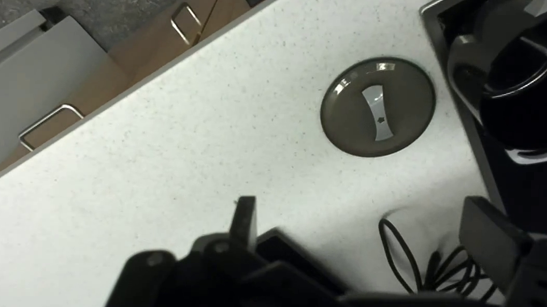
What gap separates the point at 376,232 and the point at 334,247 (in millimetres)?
60

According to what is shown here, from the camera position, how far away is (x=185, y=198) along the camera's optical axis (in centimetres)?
45.3

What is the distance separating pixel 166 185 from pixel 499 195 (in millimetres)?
391

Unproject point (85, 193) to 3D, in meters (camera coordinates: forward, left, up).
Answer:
(0.447, 0.218, -0.046)

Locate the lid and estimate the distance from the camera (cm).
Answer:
(401, 110), 37.0 cm

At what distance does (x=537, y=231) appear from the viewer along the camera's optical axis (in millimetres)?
480

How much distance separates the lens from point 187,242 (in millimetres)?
501

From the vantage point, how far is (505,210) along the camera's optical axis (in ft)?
1.499

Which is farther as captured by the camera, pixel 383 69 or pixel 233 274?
pixel 383 69

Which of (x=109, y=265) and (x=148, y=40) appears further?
(x=148, y=40)

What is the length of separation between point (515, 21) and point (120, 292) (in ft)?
0.952

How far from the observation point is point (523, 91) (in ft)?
1.106

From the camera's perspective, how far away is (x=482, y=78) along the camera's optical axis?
27.9cm

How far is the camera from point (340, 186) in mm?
443

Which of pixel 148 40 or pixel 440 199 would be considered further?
pixel 148 40

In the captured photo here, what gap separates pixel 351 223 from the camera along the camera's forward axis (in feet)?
1.573

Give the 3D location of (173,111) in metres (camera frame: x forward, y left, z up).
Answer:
(0.384, 0.100, 0.042)

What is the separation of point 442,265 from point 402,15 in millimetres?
350
